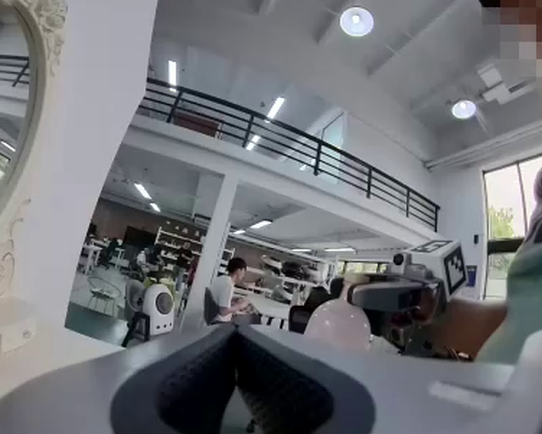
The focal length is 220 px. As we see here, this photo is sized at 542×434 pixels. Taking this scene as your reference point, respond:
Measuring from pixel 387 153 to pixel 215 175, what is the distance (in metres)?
4.266

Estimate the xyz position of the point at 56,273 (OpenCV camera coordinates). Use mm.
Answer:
(-935, 260, 665)

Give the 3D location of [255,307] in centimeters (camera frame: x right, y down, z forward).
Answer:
(-16.0, 110.9, 254.2)

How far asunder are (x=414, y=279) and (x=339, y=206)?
3794 millimetres

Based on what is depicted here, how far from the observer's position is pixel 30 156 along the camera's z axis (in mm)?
361

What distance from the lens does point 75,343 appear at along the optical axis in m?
0.502

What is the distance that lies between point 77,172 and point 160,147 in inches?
97.03

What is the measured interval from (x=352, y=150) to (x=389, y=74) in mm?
2120

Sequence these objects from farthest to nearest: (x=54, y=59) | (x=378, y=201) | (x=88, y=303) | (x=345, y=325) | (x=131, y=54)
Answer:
(x=378, y=201) > (x=88, y=303) > (x=131, y=54) > (x=54, y=59) > (x=345, y=325)

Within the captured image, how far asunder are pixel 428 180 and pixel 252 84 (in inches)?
211.67

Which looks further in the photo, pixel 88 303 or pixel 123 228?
pixel 123 228

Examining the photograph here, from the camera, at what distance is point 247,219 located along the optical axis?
5.748 metres

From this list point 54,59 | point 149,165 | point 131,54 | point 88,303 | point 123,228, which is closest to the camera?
point 54,59

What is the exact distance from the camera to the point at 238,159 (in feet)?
10.635

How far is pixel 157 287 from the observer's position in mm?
1549

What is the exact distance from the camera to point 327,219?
4353 mm

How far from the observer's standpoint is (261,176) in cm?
338.6

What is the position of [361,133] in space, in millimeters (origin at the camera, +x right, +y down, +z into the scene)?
(2141, -1923, 4883)

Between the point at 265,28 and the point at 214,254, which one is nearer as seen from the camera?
the point at 214,254

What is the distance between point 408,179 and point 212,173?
4.916 metres

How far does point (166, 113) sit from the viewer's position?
10.093ft

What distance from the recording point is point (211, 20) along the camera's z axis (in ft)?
11.527

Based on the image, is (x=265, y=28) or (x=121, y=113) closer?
(x=121, y=113)
